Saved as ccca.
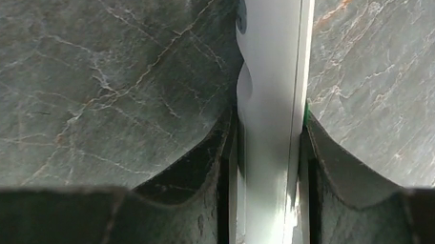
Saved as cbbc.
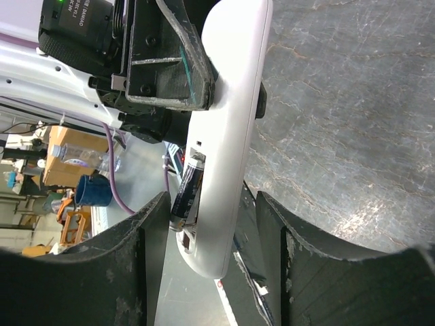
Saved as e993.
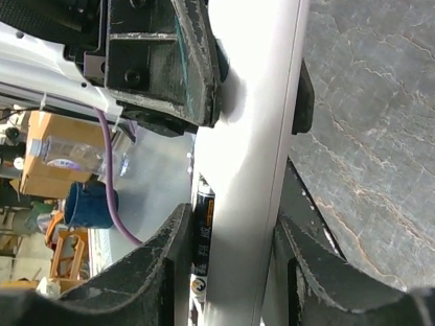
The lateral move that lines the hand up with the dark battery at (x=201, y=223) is one centimetre left.
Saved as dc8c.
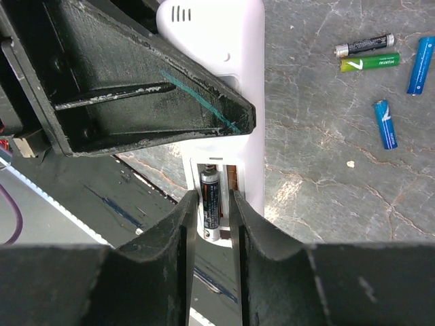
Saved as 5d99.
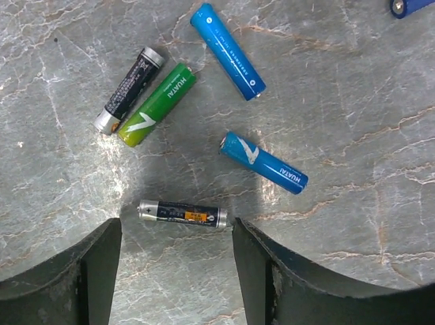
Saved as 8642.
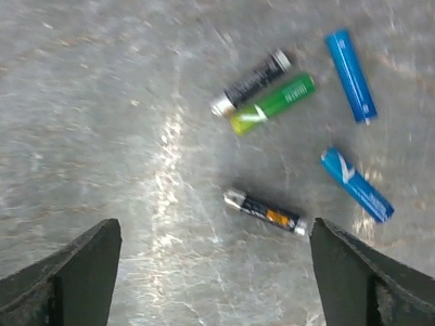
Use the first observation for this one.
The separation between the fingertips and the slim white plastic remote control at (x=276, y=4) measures six centimetres.
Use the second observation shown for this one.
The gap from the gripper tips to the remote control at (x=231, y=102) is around six centimetres.
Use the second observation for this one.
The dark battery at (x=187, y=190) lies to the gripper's left.
